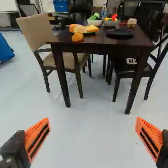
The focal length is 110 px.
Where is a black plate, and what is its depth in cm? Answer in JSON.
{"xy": [120, 33], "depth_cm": 93.7}
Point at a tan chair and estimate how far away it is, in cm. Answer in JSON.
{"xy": [36, 30], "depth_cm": 108.4}
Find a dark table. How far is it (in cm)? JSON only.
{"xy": [100, 40], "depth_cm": 84.8}
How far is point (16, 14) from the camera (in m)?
4.05
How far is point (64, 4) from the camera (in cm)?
339.0
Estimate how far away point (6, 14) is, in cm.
414.7
